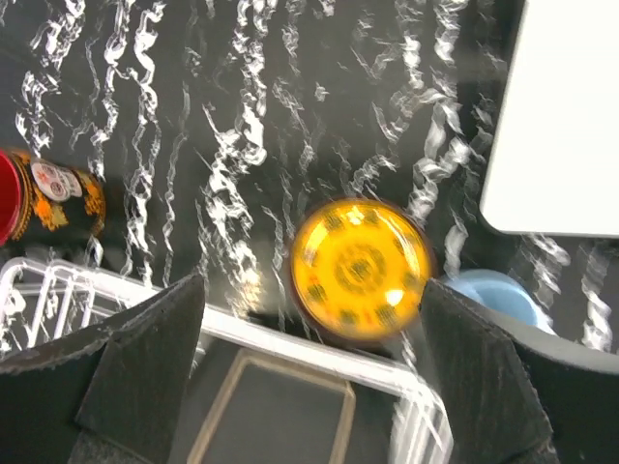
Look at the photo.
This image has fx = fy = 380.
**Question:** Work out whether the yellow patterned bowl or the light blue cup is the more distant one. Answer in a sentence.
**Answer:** Of the pair the yellow patterned bowl and the light blue cup, the one farther out is the yellow patterned bowl.

